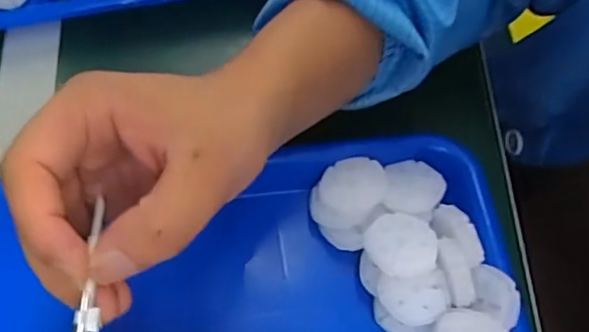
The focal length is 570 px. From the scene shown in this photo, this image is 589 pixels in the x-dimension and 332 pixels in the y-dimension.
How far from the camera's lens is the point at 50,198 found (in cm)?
19.3

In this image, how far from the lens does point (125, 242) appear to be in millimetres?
195

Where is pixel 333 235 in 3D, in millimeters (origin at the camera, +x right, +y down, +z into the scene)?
(22, 42, 345)

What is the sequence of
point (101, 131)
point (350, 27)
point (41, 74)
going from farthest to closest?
point (41, 74)
point (350, 27)
point (101, 131)

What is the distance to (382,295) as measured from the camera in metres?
0.326

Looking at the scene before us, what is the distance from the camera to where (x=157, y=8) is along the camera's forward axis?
408 millimetres

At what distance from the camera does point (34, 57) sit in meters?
0.395

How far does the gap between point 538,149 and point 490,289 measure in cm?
13.2

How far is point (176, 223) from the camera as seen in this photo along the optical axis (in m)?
0.198

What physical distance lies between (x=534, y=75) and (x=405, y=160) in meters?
0.112

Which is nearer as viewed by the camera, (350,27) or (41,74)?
(350,27)

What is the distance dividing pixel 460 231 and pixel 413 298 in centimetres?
4.4

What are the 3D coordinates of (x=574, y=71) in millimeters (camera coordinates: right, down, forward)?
(158, -53, 367)

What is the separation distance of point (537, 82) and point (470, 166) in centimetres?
8.8

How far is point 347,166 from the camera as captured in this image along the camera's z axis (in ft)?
1.153

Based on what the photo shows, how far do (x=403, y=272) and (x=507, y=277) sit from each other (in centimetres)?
5.5

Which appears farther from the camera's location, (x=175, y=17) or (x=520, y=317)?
(x=175, y=17)

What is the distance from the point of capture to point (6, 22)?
368 millimetres

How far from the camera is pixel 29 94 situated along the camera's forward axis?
39.5 centimetres

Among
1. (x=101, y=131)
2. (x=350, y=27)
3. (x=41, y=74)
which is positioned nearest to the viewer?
(x=101, y=131)

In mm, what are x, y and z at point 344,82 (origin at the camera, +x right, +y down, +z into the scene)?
(25, -44, 322)

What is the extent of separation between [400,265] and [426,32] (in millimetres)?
123
